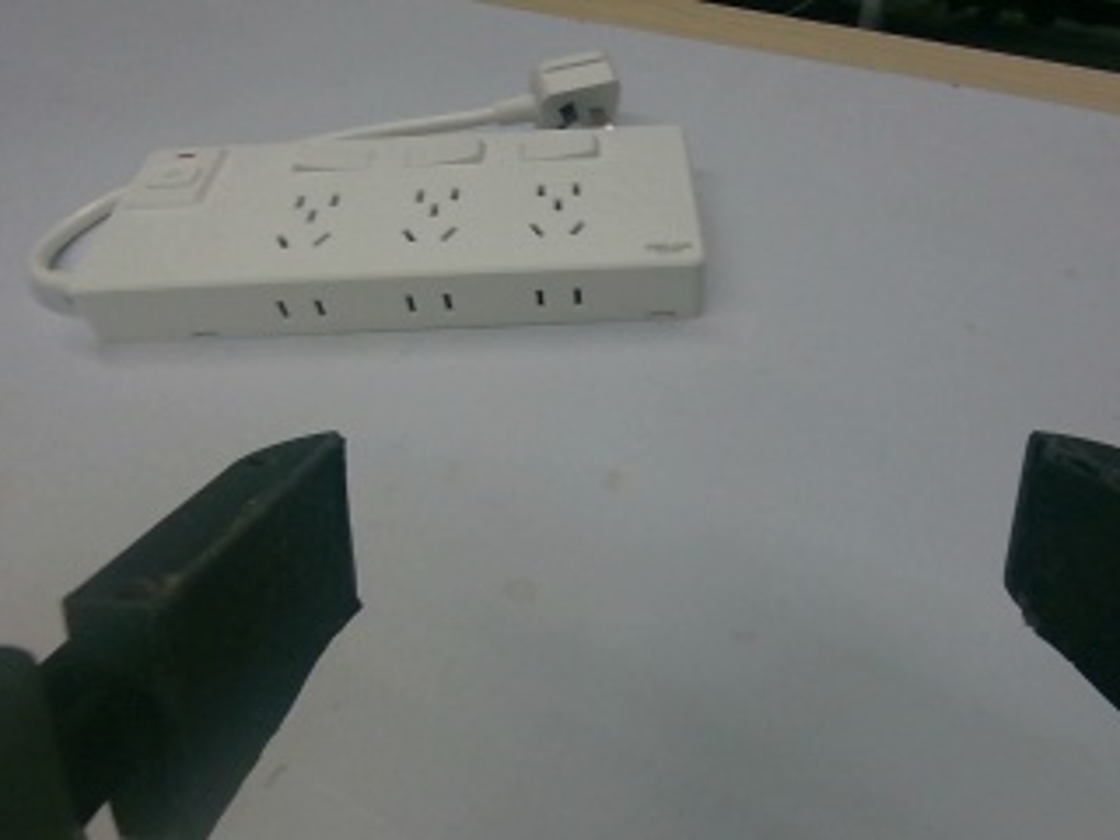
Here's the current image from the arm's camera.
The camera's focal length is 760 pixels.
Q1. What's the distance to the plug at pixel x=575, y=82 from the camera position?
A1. The plug at pixel x=575, y=82 appears at a camera distance of 0.311 m.

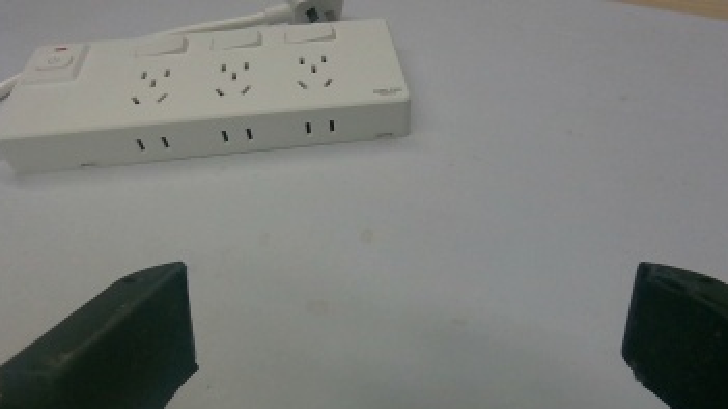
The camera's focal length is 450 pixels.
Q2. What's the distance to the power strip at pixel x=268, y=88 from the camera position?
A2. The power strip at pixel x=268, y=88 appears at a camera distance of 0.240 m.

